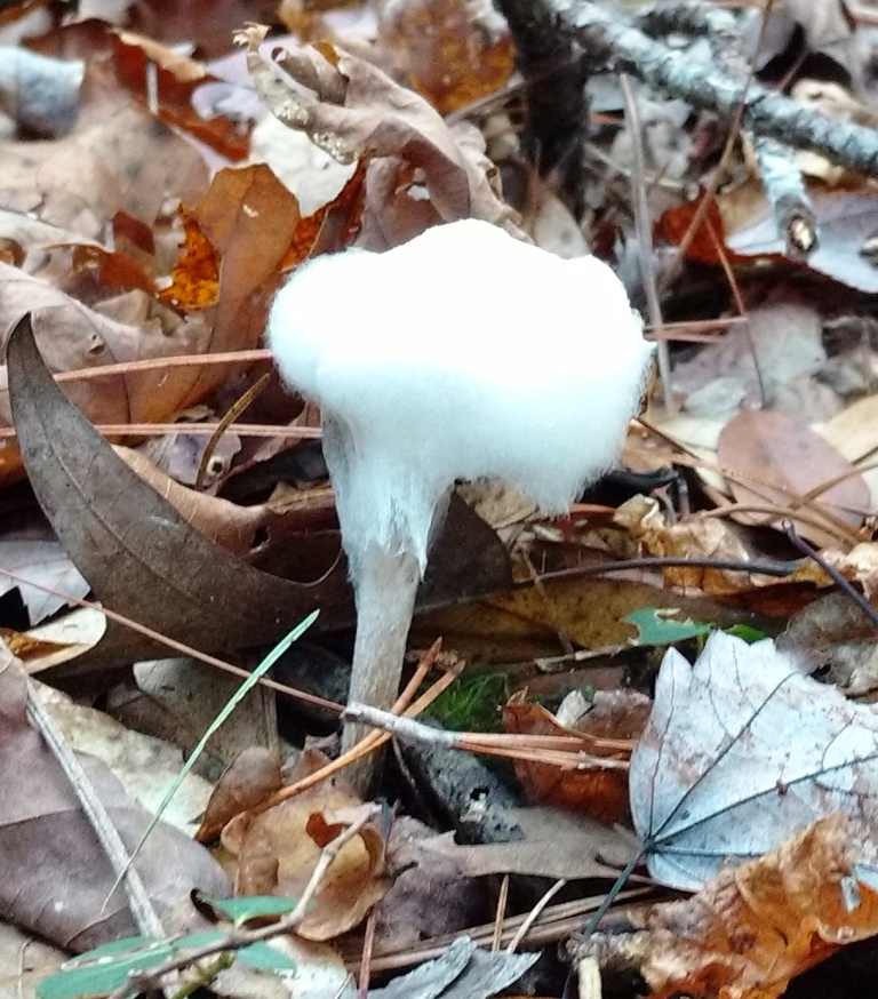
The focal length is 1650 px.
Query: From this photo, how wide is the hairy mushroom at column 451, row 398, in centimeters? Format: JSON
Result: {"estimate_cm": 4.4}
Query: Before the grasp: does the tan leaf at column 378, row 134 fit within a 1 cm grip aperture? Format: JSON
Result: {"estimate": false}
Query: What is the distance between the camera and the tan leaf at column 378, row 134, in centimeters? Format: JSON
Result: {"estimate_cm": 25.0}
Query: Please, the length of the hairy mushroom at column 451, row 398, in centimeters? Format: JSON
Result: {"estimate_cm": 6.4}
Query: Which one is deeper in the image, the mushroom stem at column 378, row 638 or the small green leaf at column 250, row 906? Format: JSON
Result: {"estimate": "mushroom stem"}
